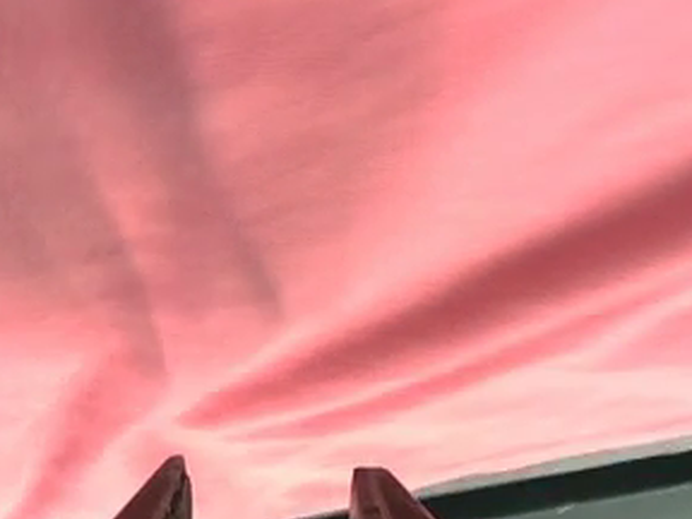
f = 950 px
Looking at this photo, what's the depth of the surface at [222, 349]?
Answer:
17.3 centimeters.
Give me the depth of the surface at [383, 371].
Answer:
19.2 centimeters.
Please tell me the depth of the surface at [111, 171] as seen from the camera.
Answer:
12.7 centimeters.
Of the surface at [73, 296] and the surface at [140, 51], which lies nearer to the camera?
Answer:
The surface at [140, 51].
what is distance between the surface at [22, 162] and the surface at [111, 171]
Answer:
1.2 centimeters.
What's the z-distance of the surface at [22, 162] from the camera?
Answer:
12.2 centimeters.
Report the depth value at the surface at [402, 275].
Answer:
16.3 centimeters.
